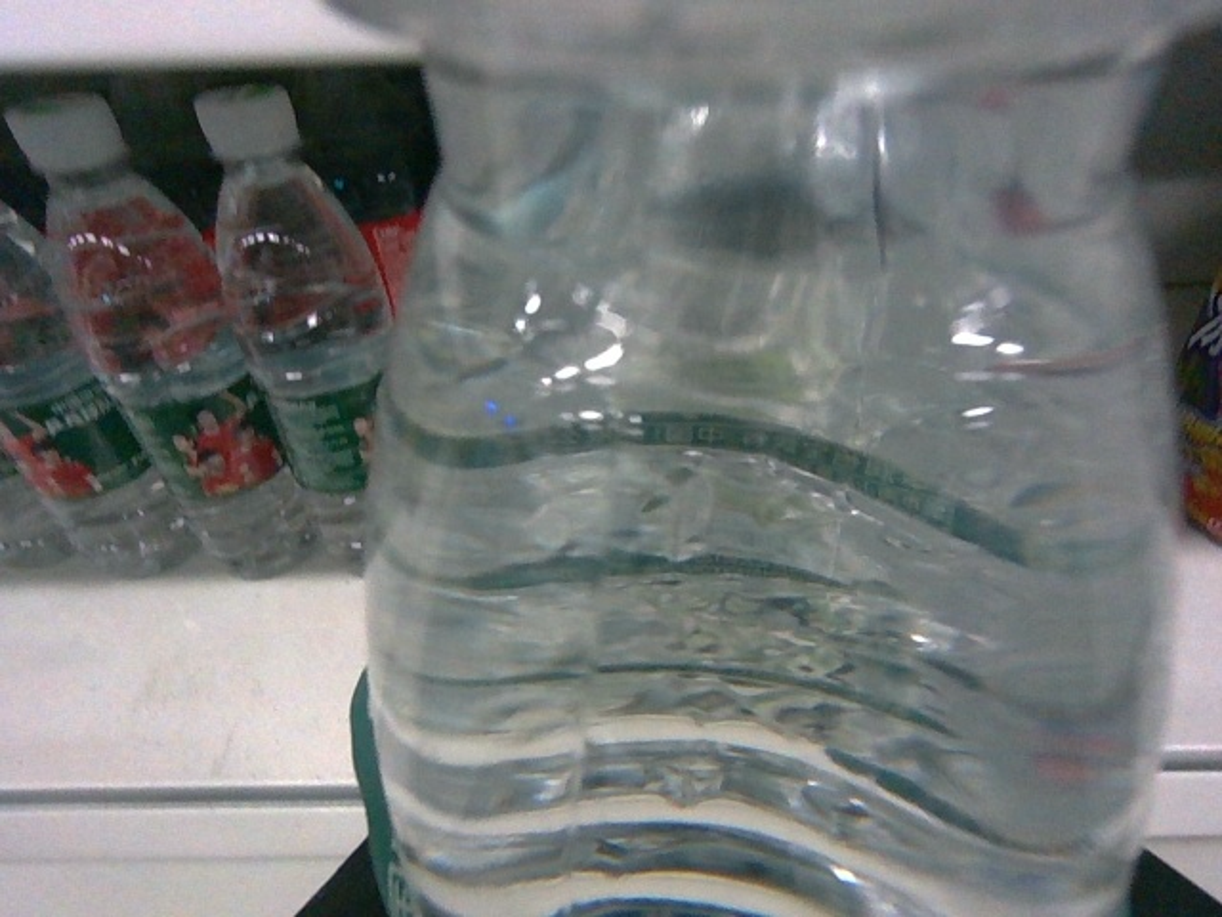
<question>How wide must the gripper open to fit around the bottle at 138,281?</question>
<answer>approx. 5.6 cm</answer>
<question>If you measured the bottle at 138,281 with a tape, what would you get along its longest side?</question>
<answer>approx. 21.8 cm</answer>
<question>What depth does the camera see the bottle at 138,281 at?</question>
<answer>approx. 28.7 cm</answer>
